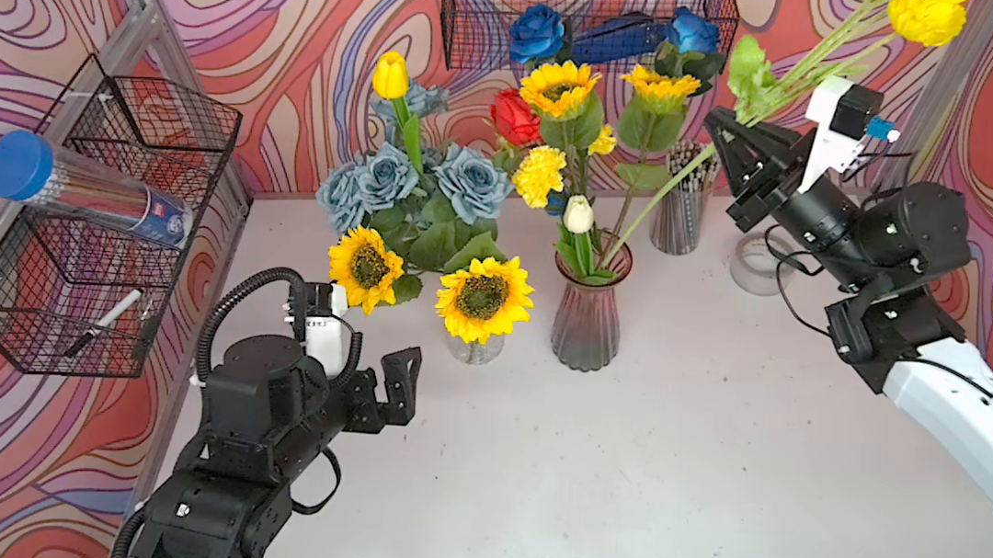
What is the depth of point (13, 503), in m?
0.727
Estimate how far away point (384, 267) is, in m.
0.705
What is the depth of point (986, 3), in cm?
96.1
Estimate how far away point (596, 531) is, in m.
0.849
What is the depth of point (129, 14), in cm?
92.7
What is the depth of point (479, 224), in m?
0.751
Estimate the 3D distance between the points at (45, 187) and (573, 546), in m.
0.699
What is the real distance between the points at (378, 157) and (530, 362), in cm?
40.4
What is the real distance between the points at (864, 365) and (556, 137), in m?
0.393
